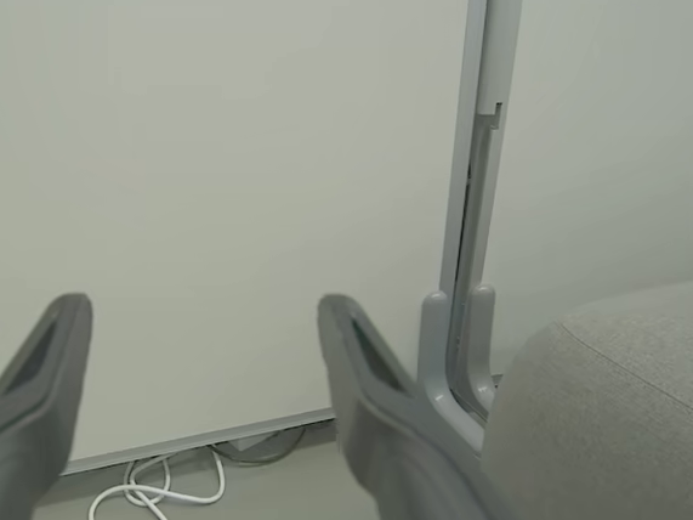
How far away does the spot at pixel column 225, row 304 sit from the point where this was shot?
Answer:
Approximately 751 mm.
How far away does the spot at pixel column 573, row 235 sit from the point where this was shot?
Answer:
Approximately 964 mm.
How far away does the spot at pixel column 578, row 137 sit from the point where this was shot?
Answer:
Approximately 901 mm.
How far away does the spot at pixel column 688, row 401 sit from the point where this was shot?
Answer:
Approximately 489 mm.
